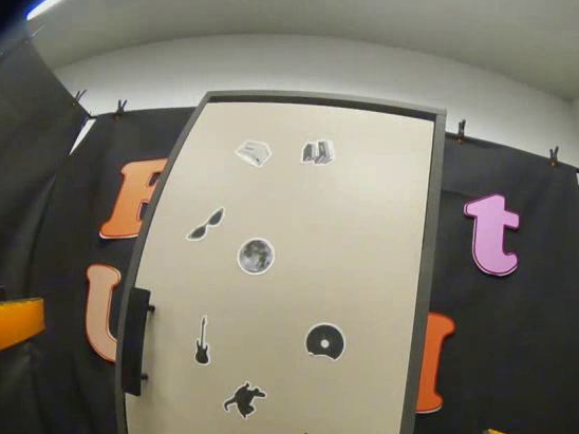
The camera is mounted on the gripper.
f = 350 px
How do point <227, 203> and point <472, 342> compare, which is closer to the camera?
Point <227, 203>.
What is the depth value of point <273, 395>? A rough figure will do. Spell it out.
Thirty-five centimetres.
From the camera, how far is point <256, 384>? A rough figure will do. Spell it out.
Thirty-six centimetres.
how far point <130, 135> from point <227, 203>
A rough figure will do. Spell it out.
One hundred fifteen centimetres.
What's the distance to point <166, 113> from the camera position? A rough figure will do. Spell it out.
One hundred thirty-seven centimetres.
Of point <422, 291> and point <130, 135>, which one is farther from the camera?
Point <130, 135>.
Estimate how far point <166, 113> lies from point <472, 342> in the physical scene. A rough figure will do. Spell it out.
One hundred fifty-three centimetres.
